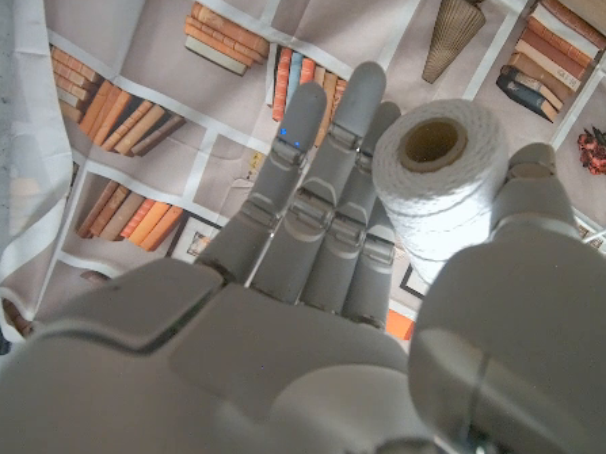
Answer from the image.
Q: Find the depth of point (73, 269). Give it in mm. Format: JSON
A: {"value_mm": 591}
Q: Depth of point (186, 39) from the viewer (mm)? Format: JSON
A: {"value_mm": 496}
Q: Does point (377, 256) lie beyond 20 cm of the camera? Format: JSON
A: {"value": false}
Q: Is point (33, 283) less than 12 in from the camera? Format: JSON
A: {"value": false}
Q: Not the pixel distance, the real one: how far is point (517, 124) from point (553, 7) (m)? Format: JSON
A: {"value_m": 0.163}
